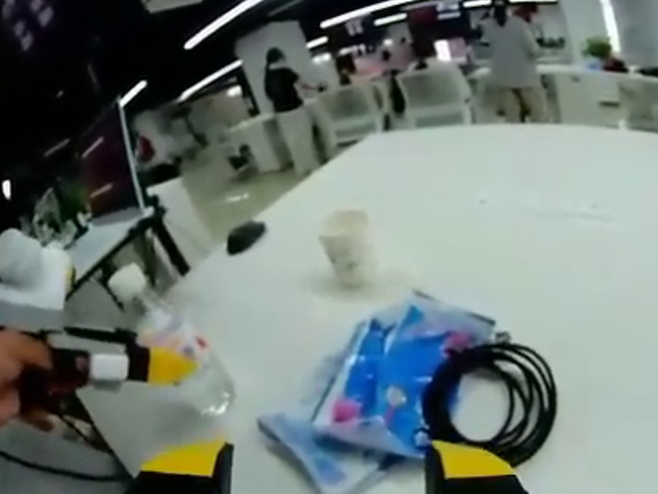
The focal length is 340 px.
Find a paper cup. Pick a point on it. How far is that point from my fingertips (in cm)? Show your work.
Where the fingertips would meet: at (348, 421), depth: about 12.8 cm
Paper cup: at (345, 237), depth: about 38.8 cm
Forward = object depth - fingertip depth = 38.8 - 12.8 = 26.0 cm
Right of the fingertips: about 1.7 cm
Down from the fingertips: about -10.8 cm
Total distance = sqrt(forward^2 + right^2 + down^2) = sqrt(26.0^2 + 1.7^2 + (-10.8)^2) = 28.2 cm
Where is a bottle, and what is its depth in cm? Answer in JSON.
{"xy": [160, 325], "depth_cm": 27.1}
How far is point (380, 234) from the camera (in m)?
0.533
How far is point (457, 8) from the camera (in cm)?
214.4
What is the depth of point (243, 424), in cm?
31.3
